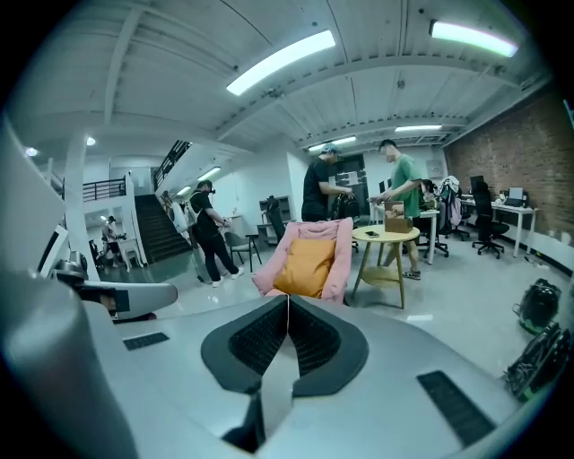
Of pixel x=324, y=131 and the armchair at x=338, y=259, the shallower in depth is the armchair at x=338, y=259.
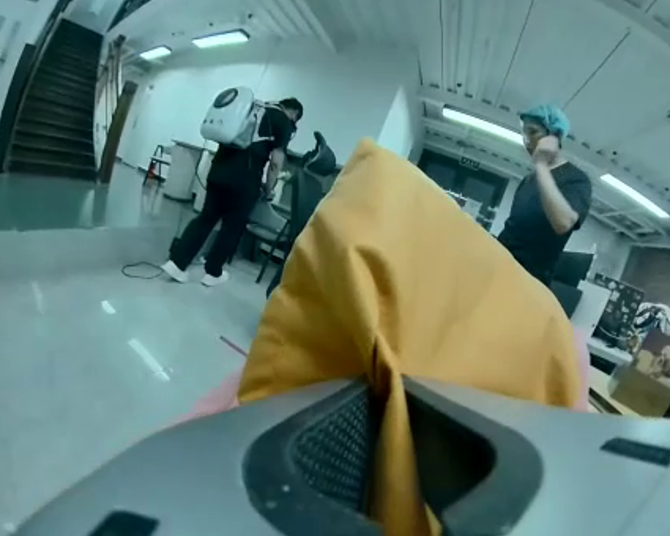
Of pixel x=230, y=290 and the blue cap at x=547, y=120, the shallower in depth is the blue cap at x=547, y=120.
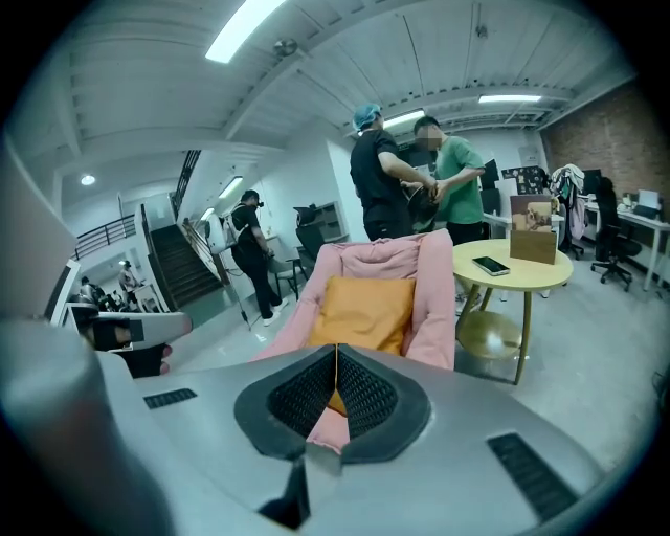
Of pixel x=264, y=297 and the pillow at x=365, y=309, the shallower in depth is the pillow at x=365, y=309.
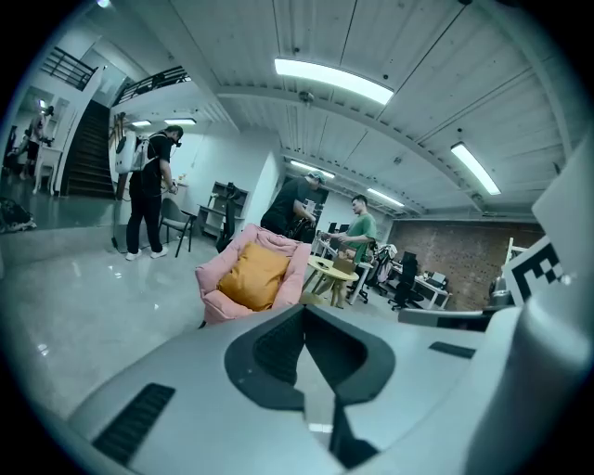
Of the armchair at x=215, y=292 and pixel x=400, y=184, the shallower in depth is the armchair at x=215, y=292.
